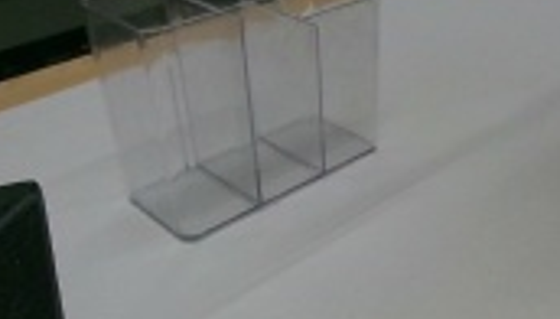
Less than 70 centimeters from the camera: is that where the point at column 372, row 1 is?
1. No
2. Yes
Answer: 2
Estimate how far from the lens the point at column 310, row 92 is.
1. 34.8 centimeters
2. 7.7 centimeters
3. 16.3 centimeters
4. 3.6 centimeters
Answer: 1
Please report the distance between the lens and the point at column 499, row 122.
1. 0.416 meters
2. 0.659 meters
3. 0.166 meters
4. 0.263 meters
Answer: 1
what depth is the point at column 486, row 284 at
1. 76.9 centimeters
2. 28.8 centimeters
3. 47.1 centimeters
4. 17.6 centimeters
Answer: 2
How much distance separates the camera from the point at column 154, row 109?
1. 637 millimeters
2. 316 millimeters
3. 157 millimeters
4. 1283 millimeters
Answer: 2
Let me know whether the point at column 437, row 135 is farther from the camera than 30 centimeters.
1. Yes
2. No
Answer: 1
